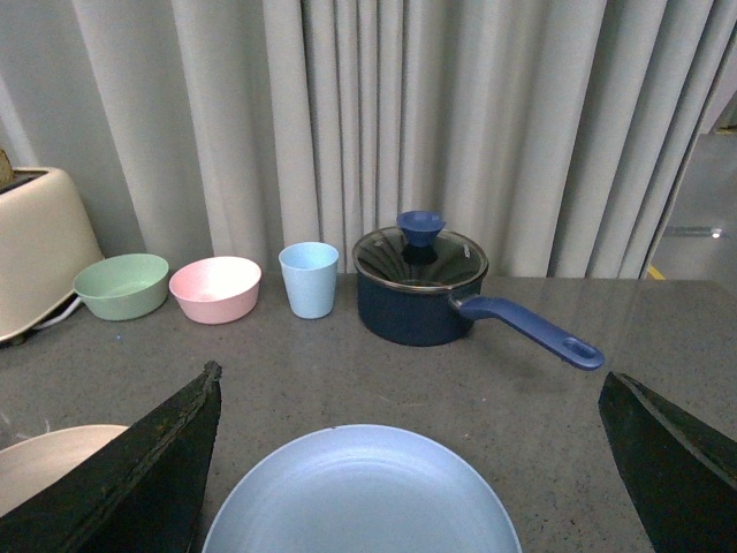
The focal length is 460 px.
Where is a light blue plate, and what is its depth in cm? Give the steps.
Pixel: (363, 490)
Opposite edges: (234, 488), (492, 488)
Span in pixels = 492 − 234 = 258 px
Real span ≈ 20.2 cm
Distance = focal length × real span ÷ span in pixels = 460 × 20.2 ÷ 258 = 36.0 cm
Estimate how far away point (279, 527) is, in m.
0.348
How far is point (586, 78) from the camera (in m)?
0.546
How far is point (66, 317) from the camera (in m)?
0.592
